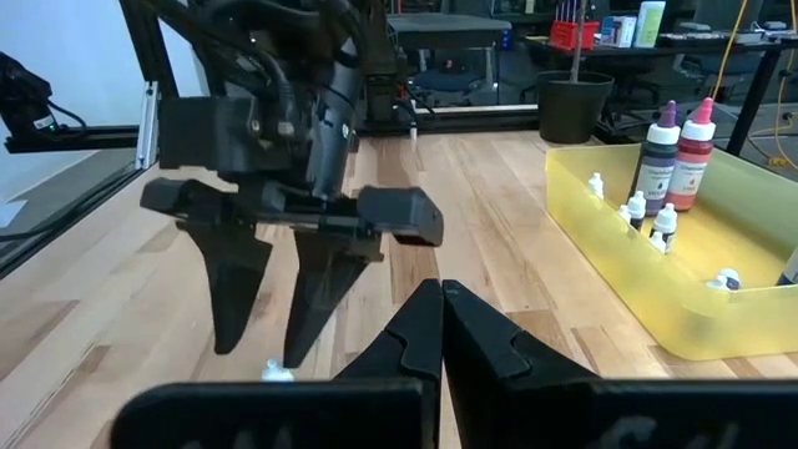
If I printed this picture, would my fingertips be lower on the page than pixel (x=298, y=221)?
Yes

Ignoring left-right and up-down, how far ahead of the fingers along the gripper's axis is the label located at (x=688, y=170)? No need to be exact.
33 cm

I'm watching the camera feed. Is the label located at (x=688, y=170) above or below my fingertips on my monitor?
Above

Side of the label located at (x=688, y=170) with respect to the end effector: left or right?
Right

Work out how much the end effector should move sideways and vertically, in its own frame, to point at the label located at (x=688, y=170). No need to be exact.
Right 29 cm, down 4 cm

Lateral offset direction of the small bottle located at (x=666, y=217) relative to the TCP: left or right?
Right

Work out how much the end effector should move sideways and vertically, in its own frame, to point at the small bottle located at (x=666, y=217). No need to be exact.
Right 23 cm, down 7 cm

